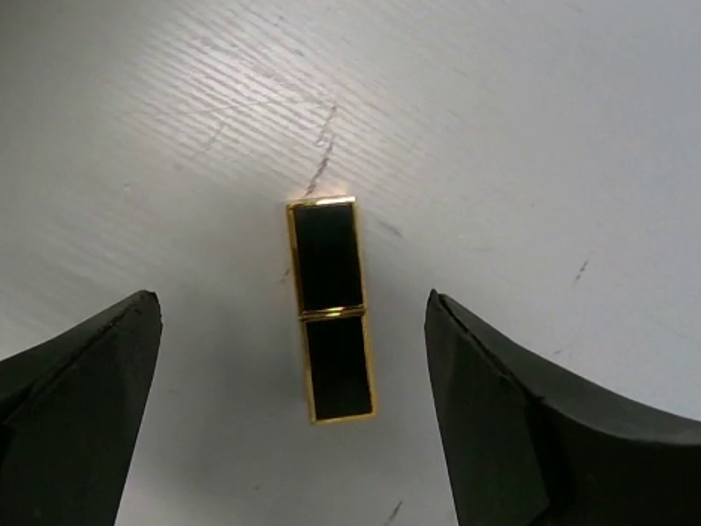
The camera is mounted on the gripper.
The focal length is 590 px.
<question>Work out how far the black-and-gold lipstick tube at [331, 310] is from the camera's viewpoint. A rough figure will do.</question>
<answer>193 mm</answer>
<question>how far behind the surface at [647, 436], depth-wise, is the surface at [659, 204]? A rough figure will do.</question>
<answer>162 mm</answer>
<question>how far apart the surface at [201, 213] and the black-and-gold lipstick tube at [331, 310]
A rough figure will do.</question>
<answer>58 mm</answer>
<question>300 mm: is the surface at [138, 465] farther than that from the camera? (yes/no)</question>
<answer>no</answer>
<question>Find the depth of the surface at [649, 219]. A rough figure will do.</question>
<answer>227 mm</answer>
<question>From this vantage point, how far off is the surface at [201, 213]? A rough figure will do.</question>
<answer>203 mm</answer>
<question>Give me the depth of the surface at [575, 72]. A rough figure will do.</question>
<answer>215 mm</answer>
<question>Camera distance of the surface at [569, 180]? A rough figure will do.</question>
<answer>220 mm</answer>
